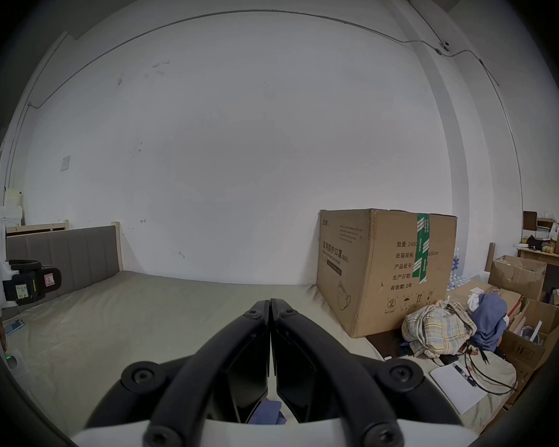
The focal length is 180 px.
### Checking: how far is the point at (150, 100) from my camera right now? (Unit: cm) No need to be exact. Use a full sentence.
The z-distance from the camera to the point at (150, 100) is 102 cm.

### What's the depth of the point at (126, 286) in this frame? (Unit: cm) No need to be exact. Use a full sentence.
From the viewpoint of this photo, the point at (126, 286) is 82 cm away.

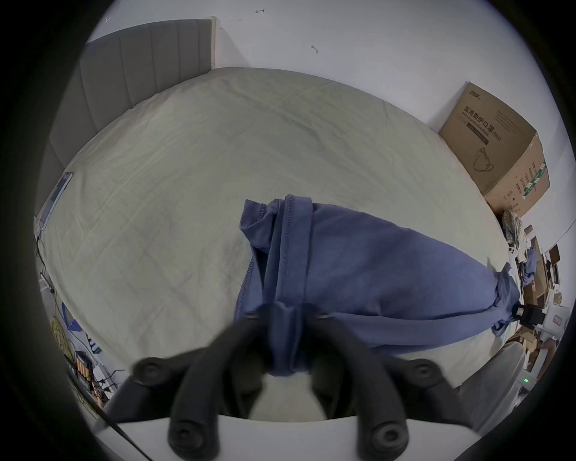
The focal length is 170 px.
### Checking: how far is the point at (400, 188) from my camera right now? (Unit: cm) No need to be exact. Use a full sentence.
The z-distance from the camera to the point at (400, 188) is 24 cm.

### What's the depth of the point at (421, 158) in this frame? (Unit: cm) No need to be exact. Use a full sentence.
From the viewpoint of this photo, the point at (421, 158) is 33 cm away.

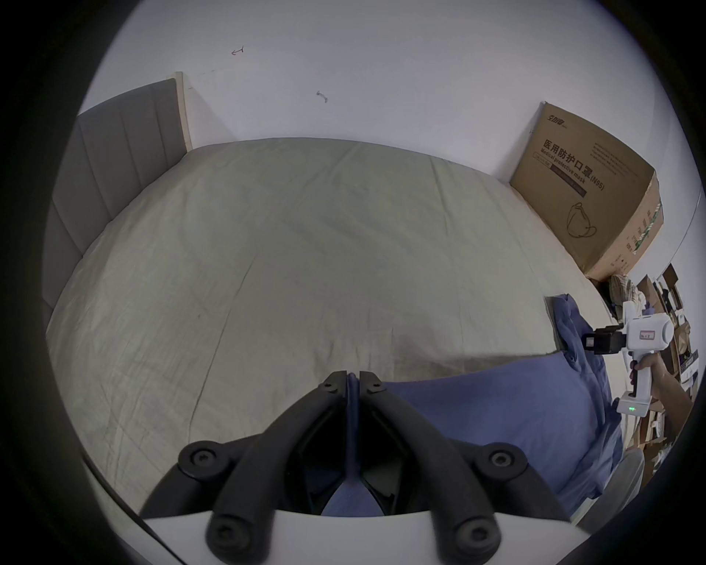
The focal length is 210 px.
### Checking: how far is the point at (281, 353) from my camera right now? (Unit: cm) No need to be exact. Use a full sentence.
The z-distance from the camera to the point at (281, 353) is 19 cm.

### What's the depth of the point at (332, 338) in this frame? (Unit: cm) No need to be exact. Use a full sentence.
From the viewpoint of this photo, the point at (332, 338) is 21 cm away.

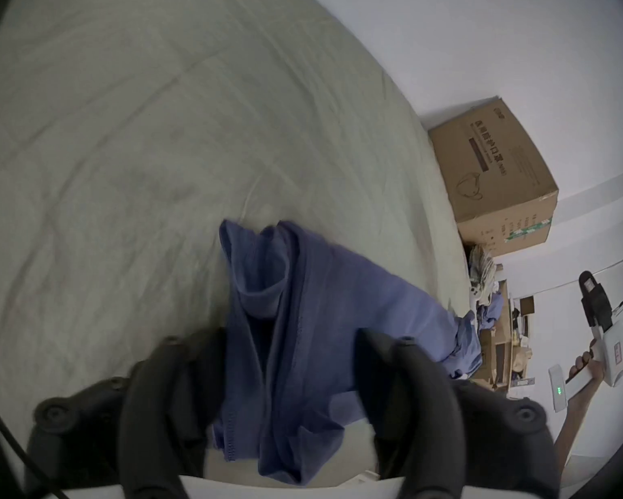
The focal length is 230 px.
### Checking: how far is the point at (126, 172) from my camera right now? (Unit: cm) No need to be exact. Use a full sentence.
The z-distance from the camera to the point at (126, 172) is 9 cm.

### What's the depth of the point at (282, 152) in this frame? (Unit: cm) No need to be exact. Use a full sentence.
From the viewpoint of this photo, the point at (282, 152) is 18 cm away.

